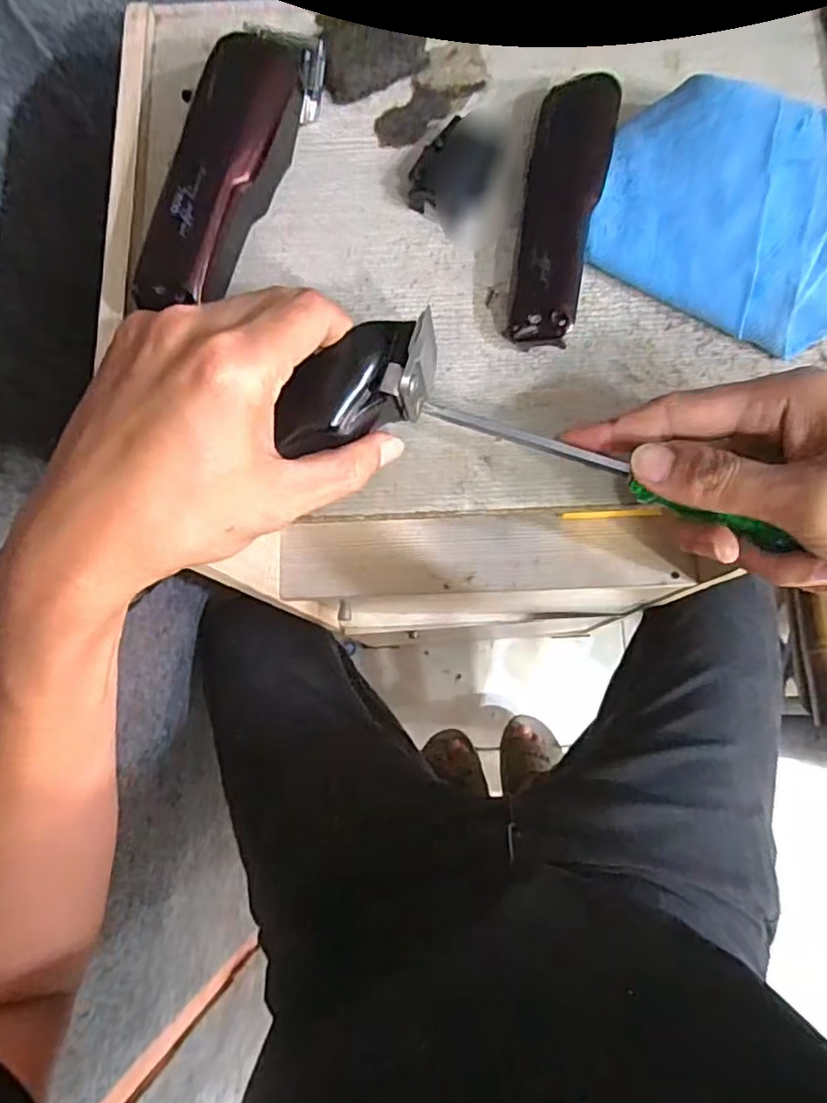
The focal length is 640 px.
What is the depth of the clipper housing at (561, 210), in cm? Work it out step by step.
Edge pixels: (589, 73), (530, 346)
Physical size ≈ 13.9 cm
Size in the image = sqrt((589 - 530)^2 + (346 - 73)^2) = 279 px
Distance from the camera = focal length * physical size / size in the image = 640 * 13.9 / 279 = 31.9 cm
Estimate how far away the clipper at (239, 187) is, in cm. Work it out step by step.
Edge pixels: (278, 33), (187, 304)
Physical size ≈ 14.1 cm
Size in the image = sqrt((278 - 187)^2 + (304 - 33)^2) = 286 px
Distance from the camera = focal length * physical size / size in the image = 640 * 14.1 / 286 = 31.6 cm
